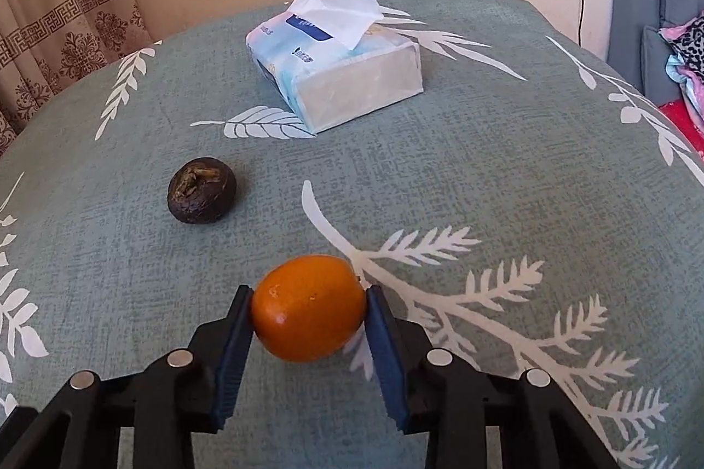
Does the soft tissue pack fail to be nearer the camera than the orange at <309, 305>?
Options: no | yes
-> yes
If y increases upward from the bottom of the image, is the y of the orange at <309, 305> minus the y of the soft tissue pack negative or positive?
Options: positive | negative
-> negative
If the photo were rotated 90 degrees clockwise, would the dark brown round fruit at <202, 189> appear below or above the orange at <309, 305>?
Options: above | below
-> above
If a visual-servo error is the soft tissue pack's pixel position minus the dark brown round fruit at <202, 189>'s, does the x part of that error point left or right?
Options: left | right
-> right
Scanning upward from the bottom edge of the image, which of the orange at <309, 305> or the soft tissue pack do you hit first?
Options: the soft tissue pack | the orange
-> the orange
